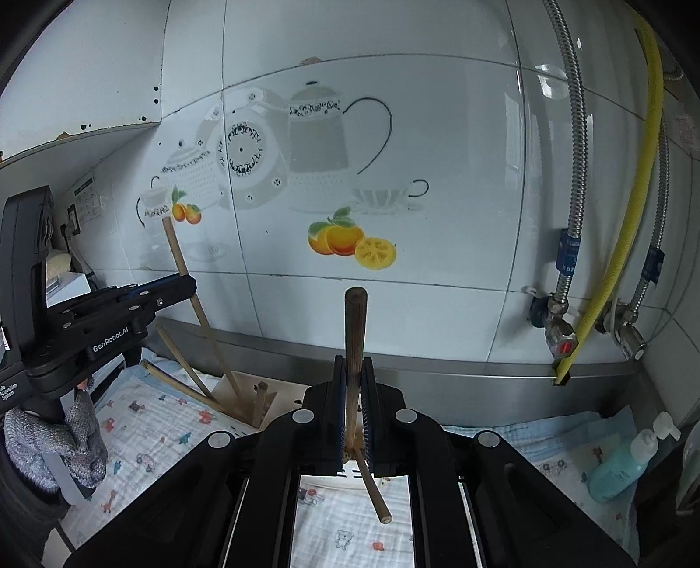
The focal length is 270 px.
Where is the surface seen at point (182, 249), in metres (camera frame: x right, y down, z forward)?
(-0.259, -0.074, 0.358)

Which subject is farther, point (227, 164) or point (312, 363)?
point (312, 363)

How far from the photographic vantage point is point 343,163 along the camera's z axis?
24.9cm

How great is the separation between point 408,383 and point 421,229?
19.7 centimetres

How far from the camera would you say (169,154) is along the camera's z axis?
28.0 cm

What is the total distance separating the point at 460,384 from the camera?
31.5 cm

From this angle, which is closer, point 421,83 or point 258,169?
point 421,83

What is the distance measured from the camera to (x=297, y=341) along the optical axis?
386mm

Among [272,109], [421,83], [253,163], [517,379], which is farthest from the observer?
[517,379]

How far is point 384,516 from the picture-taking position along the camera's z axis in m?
0.117

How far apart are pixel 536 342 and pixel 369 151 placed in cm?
30.8

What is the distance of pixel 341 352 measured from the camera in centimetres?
36.3

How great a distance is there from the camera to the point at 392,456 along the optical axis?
0.068 metres

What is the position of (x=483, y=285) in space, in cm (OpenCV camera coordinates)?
(15.0, -1.4, 27.4)

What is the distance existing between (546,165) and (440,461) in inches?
11.03

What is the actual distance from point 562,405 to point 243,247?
0.524 meters

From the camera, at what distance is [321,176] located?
261mm

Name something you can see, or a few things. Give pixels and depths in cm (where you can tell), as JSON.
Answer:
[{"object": "teal soap bottle", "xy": [621, 463]}, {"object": "darker wooden chopstick", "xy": [354, 331], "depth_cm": 10.2}, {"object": "holder", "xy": [245, 393], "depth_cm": 29.3}, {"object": "yellow hose", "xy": [632, 227]}, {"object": "printed cloth", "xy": [148, 432], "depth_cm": 33.6}]
